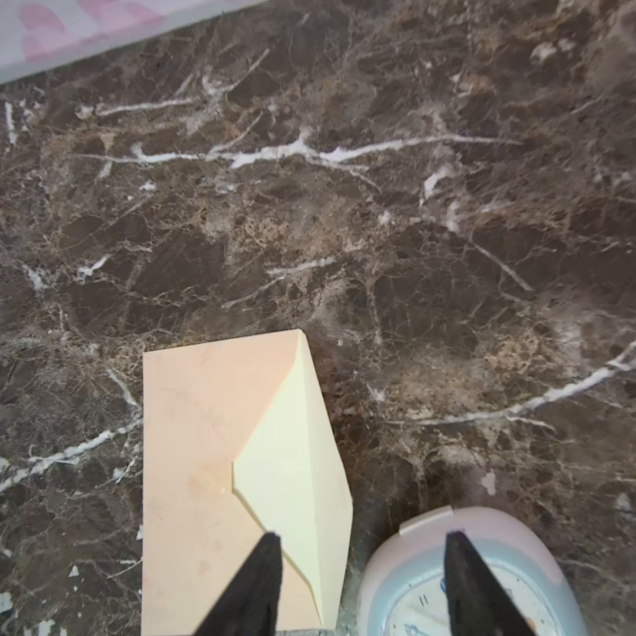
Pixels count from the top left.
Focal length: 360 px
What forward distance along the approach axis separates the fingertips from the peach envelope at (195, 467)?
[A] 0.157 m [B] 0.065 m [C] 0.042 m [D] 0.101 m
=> D
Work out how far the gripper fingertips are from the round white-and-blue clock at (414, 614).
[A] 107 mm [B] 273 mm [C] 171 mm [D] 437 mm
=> A
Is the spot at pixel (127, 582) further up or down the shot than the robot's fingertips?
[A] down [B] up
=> A
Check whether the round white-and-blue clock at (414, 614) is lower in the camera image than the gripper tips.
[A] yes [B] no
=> A
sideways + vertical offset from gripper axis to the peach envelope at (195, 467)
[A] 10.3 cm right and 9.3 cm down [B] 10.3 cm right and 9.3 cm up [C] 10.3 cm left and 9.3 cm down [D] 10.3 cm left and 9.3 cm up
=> C
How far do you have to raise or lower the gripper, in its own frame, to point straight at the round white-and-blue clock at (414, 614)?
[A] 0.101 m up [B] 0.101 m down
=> B
